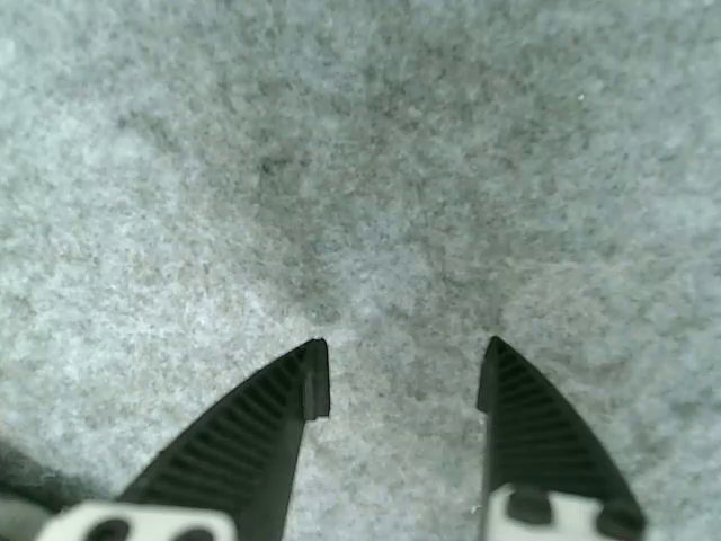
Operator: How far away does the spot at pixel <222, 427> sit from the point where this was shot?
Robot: 9.7 centimeters
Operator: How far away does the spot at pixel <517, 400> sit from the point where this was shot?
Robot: 10.3 centimeters
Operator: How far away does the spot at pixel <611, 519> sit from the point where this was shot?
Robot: 7.4 centimeters
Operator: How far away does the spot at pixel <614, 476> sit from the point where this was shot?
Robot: 8.3 centimeters
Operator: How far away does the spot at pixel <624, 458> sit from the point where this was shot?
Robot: 17.6 centimeters
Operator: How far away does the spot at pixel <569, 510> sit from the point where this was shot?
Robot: 7.5 centimeters
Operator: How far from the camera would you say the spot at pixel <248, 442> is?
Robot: 9.4 centimeters
